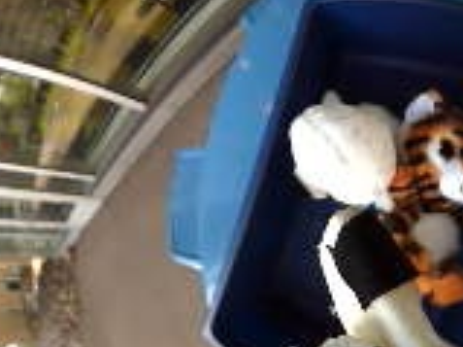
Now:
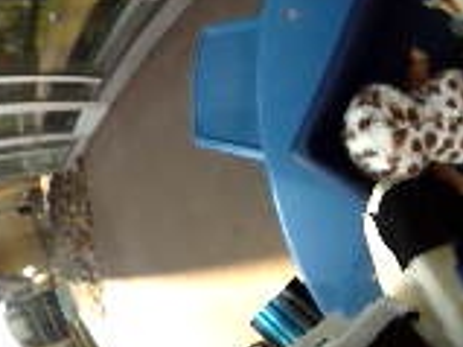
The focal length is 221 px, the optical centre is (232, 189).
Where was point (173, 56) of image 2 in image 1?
[160, 162]
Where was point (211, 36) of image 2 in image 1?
[186, 157]
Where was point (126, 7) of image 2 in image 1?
[120, 111]
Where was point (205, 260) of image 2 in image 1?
out of view
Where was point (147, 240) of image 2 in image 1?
[134, 338]
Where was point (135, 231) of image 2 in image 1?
[122, 328]
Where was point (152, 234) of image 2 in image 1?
[140, 333]
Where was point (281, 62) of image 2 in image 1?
[216, 223]
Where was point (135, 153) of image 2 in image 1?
[124, 250]
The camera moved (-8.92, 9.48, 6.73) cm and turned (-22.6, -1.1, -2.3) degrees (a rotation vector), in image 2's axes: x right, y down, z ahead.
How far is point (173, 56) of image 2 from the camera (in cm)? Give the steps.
Match in image 1: (160, 162)
Lens distortion: too large to triangulate
Depth ~ 148.3 cm
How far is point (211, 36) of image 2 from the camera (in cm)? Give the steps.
Match in image 1: (186, 157)
Lens distortion: too large to triangulate
Depth ~ 72.1 cm
